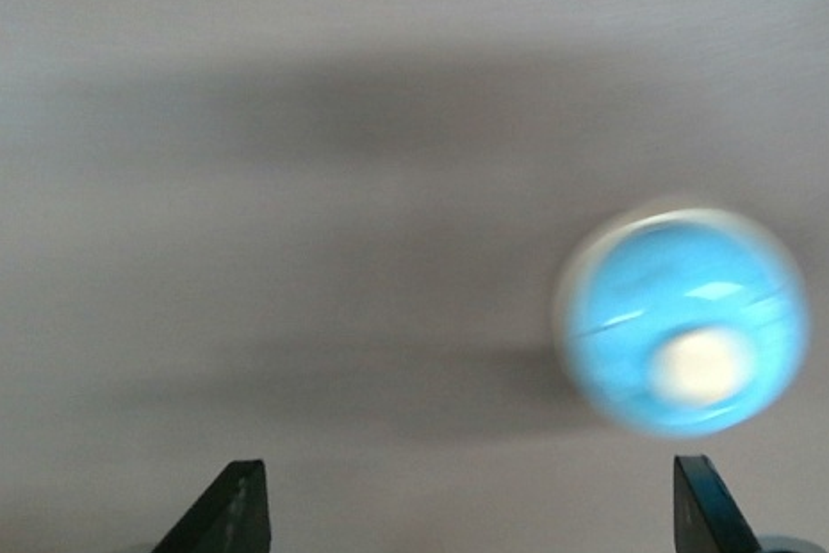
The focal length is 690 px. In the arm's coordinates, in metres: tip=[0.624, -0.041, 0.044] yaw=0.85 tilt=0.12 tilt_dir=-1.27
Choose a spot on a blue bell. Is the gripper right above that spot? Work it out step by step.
Blue bell: pixel (687, 321)
Going straight down, the gripper lands at: (488, 378)
Error right in the image ≈ 0.053 m
Error up in the image ≈ 0.032 m
Image right, in the arm's axes = (cos(yaw), sin(yaw)) = (cos(0.85), sin(0.85)) = (0.660, 0.751)
Image up, in the arm's axes = (-sin(yaw), cos(yaw)) = (-0.751, 0.660)
Move = error right × image right + error up × image up = 0.053 × (0.660, 0.751) + 0.032 × (-0.751, 0.660) = (0.011, 0.061) m
New position = tip + move = (0.624, -0.041) + (0.011, 0.061) = (0.635, 0.020) m
Distance to move = √(0.011² + 0.061²) = 0.062 m
Lined up (within 0.02 m)? 0.062 ≥ 0.02, so no
